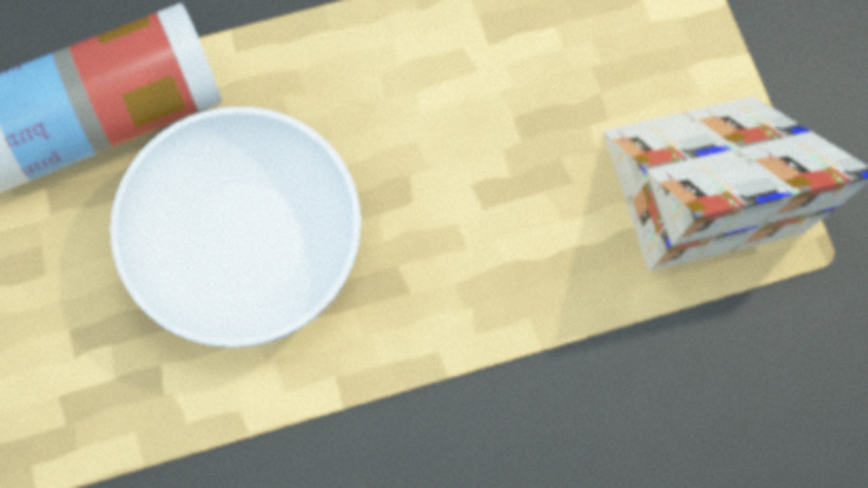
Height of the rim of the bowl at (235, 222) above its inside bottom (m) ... 0.039
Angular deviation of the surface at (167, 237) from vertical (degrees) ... 62
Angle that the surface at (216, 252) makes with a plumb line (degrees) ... 90
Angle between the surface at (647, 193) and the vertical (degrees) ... 0
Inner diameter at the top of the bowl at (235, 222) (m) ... 0.132
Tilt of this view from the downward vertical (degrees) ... 16
